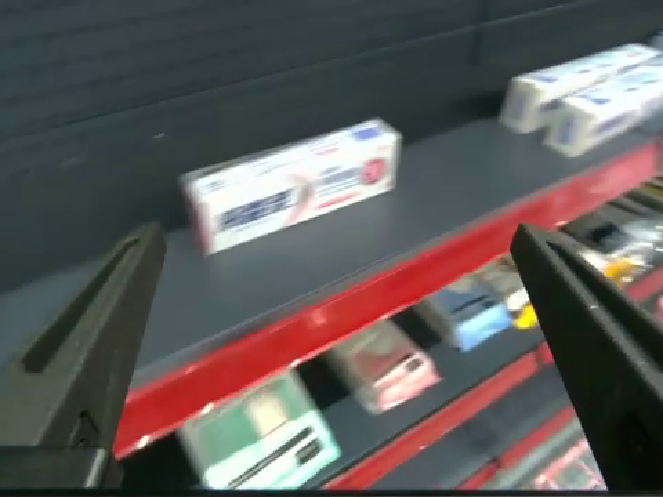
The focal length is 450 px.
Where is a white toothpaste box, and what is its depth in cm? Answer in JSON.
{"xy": [272, 188], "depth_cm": 37.7}
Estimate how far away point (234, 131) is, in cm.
55.6
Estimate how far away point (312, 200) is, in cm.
40.4
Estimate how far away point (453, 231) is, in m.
0.392
